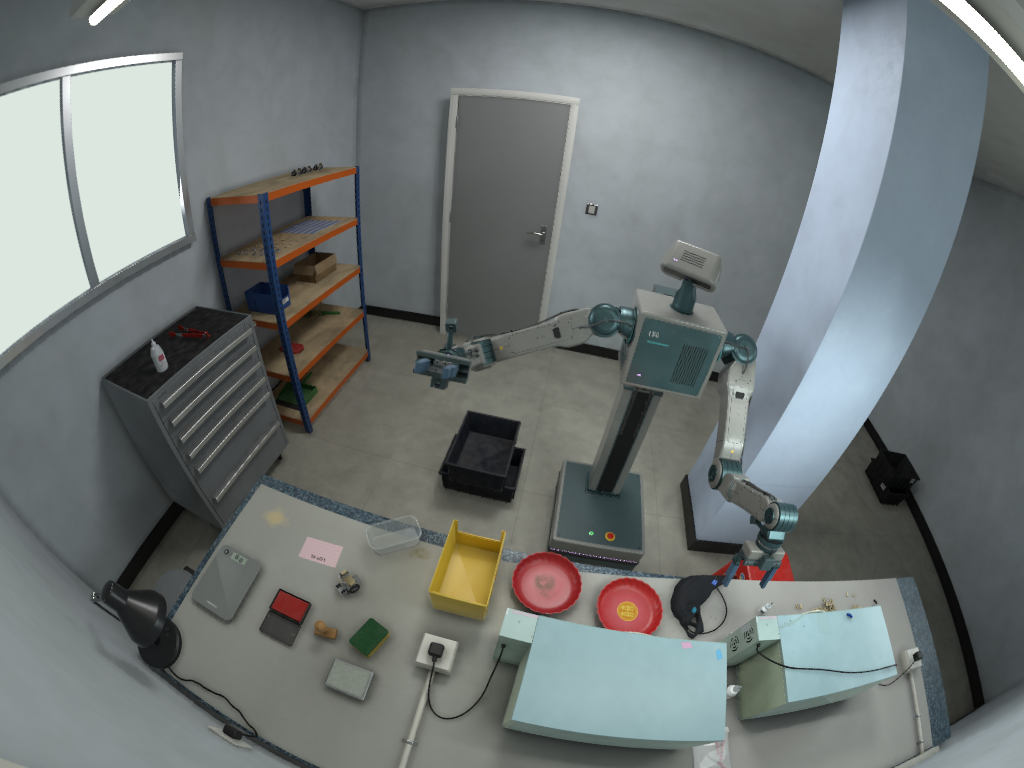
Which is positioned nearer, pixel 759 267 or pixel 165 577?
pixel 165 577

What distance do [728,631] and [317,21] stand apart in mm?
3769

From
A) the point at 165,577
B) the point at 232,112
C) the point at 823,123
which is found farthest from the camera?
the point at 823,123

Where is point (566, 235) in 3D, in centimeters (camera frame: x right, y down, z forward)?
(41.5, -113.2, 288.1)

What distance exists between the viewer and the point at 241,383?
156.2 cm

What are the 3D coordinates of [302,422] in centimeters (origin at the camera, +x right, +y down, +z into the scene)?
(-132.6, 24.4, 228.2)

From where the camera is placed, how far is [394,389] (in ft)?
9.133

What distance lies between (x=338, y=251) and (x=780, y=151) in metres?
3.546

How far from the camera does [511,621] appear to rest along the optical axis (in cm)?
74.9

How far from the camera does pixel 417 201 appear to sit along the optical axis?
114.97 inches

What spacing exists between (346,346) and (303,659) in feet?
8.415

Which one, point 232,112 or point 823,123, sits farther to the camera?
point 823,123

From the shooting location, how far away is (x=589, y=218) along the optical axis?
2768 millimetres

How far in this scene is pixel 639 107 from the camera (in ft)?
7.237

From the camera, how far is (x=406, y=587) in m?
0.993

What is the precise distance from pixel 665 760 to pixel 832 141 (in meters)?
2.126

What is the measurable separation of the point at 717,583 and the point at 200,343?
2.208 meters

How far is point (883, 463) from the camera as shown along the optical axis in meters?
2.216

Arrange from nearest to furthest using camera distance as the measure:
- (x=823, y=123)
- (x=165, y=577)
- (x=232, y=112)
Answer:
(x=165, y=577)
(x=232, y=112)
(x=823, y=123)

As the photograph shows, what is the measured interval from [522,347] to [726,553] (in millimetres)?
1731

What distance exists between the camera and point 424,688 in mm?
757

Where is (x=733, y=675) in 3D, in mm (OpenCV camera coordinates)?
(634, 834, 802)

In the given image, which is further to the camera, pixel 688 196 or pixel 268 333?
pixel 688 196
